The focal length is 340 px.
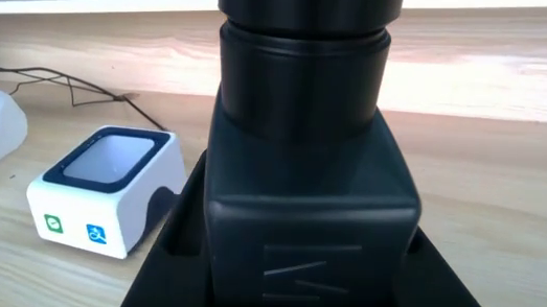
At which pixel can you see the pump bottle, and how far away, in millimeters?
(304, 156), 63 millimeters

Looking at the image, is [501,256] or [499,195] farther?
[499,195]

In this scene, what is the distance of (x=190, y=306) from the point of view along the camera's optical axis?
65 mm

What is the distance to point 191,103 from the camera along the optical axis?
0.578 meters

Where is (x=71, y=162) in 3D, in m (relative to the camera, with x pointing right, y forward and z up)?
(-0.183, 0.298, -0.008)

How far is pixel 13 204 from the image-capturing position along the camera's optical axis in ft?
1.116

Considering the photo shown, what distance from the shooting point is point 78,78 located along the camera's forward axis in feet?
2.219

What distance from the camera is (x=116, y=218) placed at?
25.2 cm

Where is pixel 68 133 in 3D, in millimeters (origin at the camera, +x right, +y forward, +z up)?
(-306, 491, 30)

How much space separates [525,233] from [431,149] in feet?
0.467

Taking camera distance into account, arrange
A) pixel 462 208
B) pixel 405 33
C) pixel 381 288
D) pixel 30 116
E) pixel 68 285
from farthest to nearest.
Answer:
pixel 30 116 > pixel 405 33 > pixel 462 208 > pixel 68 285 > pixel 381 288

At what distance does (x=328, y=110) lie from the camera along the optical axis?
0.203 ft

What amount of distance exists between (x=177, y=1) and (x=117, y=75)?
282mm

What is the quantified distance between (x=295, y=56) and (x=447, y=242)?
283 millimetres

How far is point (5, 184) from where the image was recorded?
374 millimetres

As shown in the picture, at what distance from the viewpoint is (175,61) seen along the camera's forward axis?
1.961 ft

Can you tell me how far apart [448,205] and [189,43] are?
1.505ft

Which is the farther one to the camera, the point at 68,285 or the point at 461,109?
the point at 461,109
